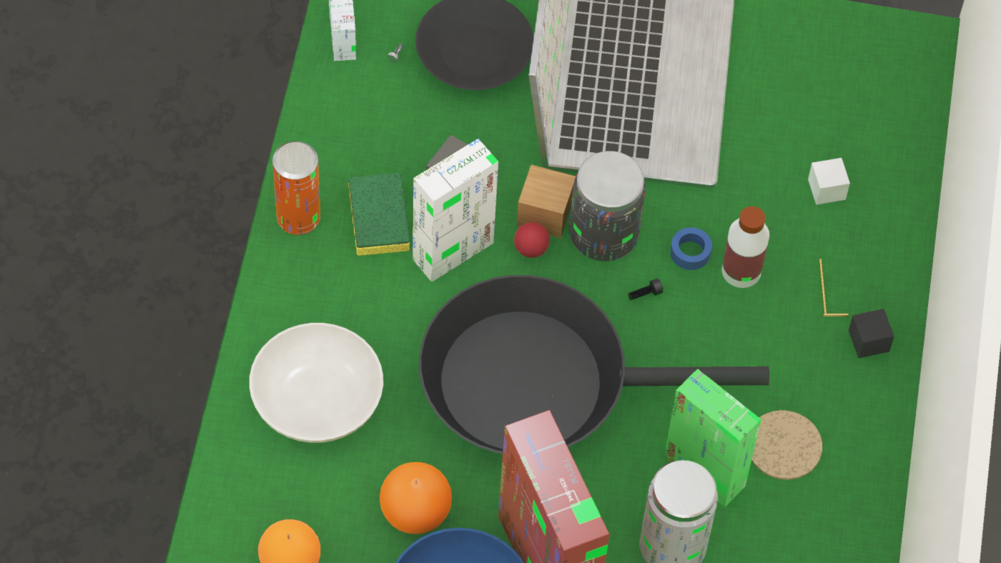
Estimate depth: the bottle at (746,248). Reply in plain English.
The depth of the bottle at (746,248) is 3.33 meters.
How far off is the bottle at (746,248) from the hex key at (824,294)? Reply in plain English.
distance from the hex key at (824,294) to the bottle at (746,248) is roughly 0.13 meters
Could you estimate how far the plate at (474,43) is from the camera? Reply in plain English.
The estimated depth of the plate at (474,43) from the camera is 3.57 meters.
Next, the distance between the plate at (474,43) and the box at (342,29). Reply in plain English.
The 3D distance between the plate at (474,43) and the box at (342,29) comes to 0.18 meters.
